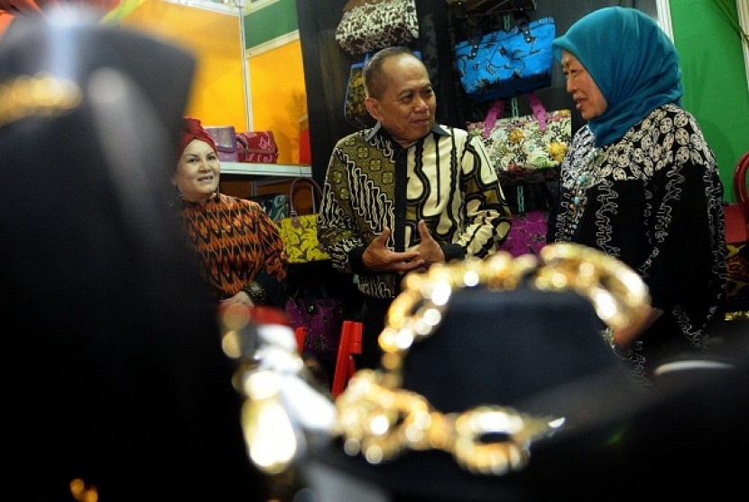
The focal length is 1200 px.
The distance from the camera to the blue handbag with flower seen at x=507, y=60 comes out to 14.1 feet.
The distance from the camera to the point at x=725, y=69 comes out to 14.1 feet.
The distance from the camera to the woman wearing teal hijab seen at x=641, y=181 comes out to 9.9 feet.
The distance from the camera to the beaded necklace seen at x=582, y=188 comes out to 10.3 feet.
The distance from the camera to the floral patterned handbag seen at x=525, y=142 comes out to 13.8 feet.
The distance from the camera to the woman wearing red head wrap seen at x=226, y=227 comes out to 12.1 feet.
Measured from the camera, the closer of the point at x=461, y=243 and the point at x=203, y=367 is the point at x=203, y=367.
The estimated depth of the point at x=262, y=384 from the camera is 6.0 feet.
